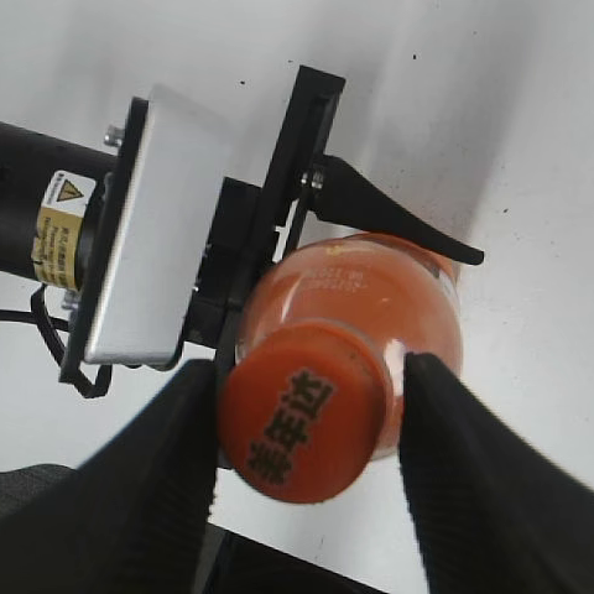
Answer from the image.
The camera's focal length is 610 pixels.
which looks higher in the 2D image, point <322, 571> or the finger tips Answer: In the 2D image, the finger tips appear higher than point <322, 571>.
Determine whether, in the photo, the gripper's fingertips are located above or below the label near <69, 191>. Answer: In the photo, the gripper's fingertips are below the label near <69, 191>.
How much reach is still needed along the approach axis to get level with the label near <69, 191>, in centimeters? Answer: It's 10.9 cm.
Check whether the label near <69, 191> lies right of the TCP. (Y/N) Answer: N
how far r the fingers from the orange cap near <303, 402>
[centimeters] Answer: That's about 2.0 cm.
